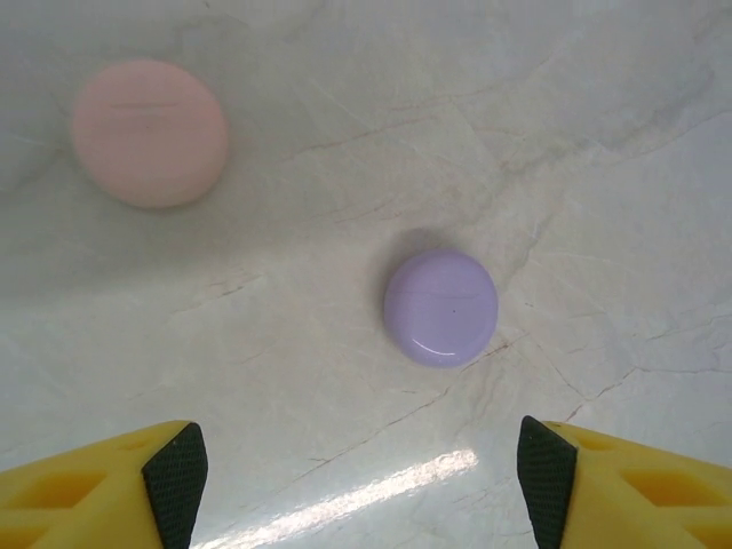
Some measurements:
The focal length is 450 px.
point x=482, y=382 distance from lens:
207 mm
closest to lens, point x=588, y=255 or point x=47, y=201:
point x=47, y=201
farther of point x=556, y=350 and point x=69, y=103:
point x=556, y=350
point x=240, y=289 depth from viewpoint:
174 mm
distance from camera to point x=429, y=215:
199 mm
